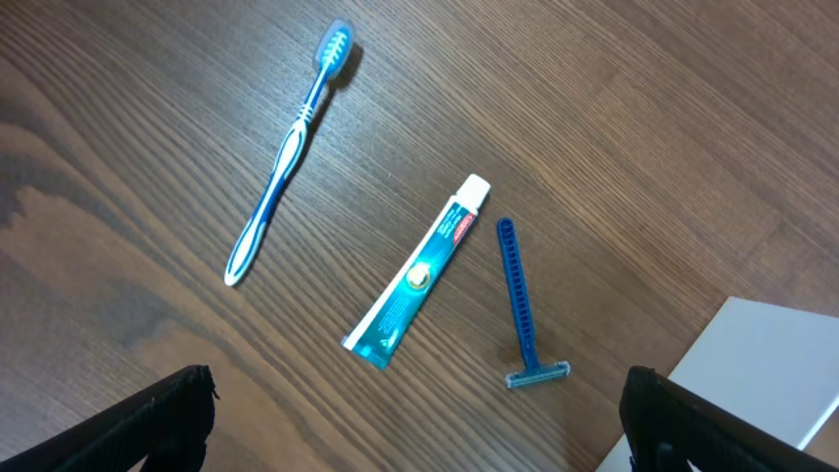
fingertip distance (the blue-and-white toothbrush at [336, 43]) (inches):
9
